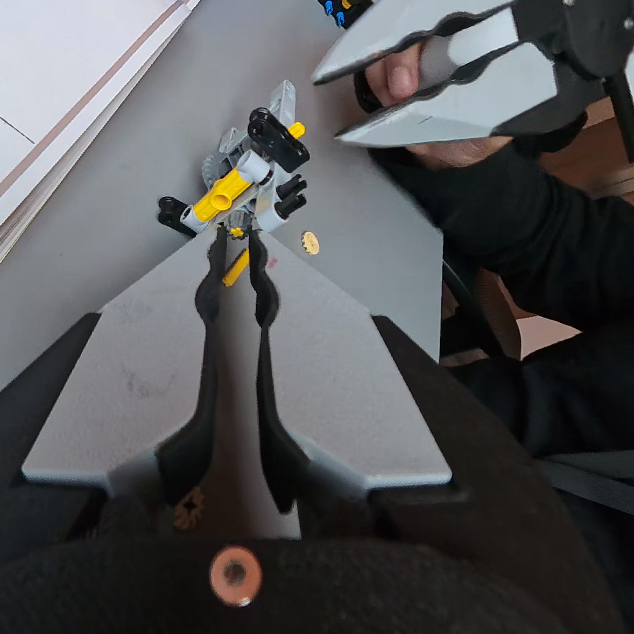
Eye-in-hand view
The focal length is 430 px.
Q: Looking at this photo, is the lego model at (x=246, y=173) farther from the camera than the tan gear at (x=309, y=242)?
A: Nope
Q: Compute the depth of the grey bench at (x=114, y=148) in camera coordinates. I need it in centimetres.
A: Somewhere near 14.0 cm.
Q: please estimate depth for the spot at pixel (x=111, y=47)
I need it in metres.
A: Estimated at 0.129 m.
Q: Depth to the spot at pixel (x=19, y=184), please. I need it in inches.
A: I'd say 4.0 in.
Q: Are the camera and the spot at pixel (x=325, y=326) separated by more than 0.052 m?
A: Yep
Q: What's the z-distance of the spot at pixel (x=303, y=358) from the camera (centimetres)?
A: Roughly 8.6 cm from the viewpoint.
